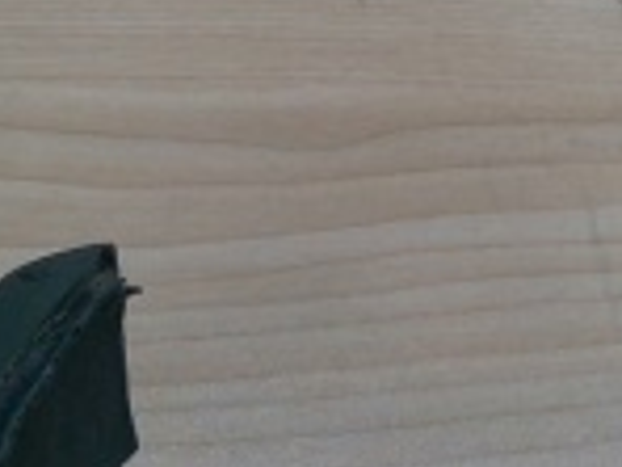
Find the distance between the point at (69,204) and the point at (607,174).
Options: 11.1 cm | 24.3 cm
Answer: 11.1 cm
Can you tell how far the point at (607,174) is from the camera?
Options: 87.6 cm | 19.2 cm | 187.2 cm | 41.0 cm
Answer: 19.2 cm
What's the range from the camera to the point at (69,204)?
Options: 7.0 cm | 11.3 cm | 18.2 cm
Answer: 18.2 cm
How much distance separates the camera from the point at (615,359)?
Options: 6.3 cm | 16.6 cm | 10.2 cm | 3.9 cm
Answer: 16.6 cm
